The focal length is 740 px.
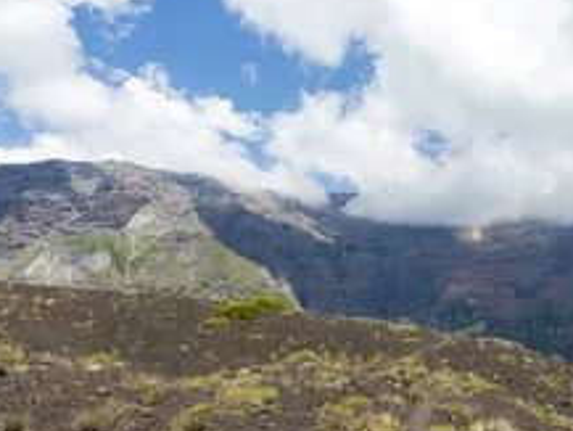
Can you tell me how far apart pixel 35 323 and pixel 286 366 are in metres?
13.5

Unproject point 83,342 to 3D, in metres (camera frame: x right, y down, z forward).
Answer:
(-9.03, 6.03, 38.12)

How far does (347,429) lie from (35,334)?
23.1 metres

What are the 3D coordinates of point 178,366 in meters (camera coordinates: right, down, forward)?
(-4.48, 6.76, 35.01)

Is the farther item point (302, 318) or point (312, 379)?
point (302, 318)

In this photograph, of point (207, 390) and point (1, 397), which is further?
point (207, 390)

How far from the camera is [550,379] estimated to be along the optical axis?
35.9 m

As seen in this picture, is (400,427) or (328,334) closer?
(400,427)

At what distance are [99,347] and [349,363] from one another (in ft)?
38.1

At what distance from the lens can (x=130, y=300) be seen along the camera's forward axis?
5040 cm

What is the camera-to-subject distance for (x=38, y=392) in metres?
22.5

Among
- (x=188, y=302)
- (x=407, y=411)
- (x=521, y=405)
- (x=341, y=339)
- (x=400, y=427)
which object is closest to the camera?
(x=400, y=427)

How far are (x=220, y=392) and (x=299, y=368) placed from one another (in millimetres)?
8344

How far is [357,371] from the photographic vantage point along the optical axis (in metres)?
31.7

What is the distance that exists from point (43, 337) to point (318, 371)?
1355cm

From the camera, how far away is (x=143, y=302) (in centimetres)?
4920

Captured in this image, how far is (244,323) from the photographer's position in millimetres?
43606

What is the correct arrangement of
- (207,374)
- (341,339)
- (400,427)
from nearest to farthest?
(400,427), (207,374), (341,339)

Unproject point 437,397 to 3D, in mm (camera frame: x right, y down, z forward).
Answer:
(5287, 6490, 25475)

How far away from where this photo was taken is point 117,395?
23839 millimetres

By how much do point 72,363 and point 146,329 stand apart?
1017 centimetres

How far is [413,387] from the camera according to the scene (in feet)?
88.5

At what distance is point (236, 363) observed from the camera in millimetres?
35444
